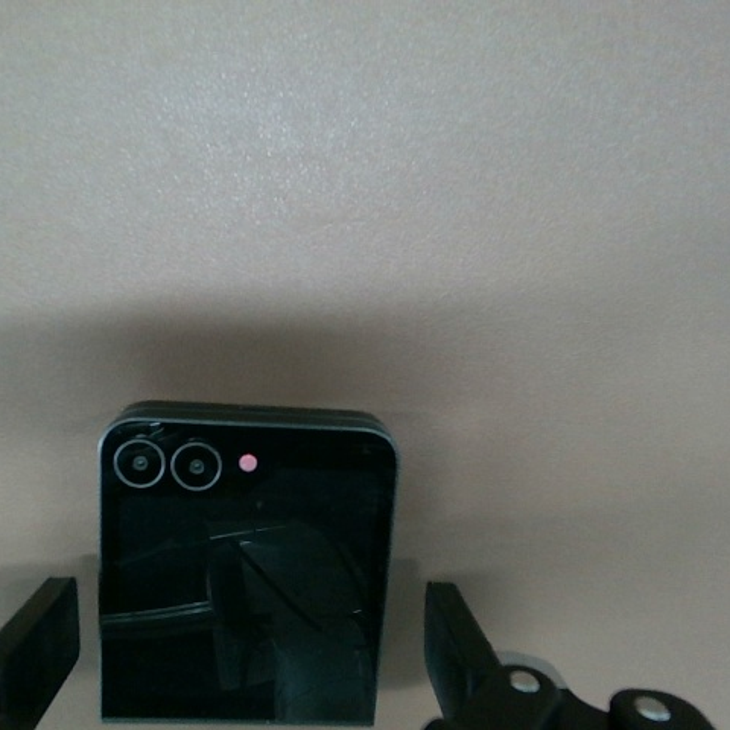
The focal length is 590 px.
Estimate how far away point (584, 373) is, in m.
0.152
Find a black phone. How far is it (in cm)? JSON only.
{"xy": [247, 516], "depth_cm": 13.9}
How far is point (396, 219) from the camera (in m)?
0.142
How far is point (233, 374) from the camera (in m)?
0.148
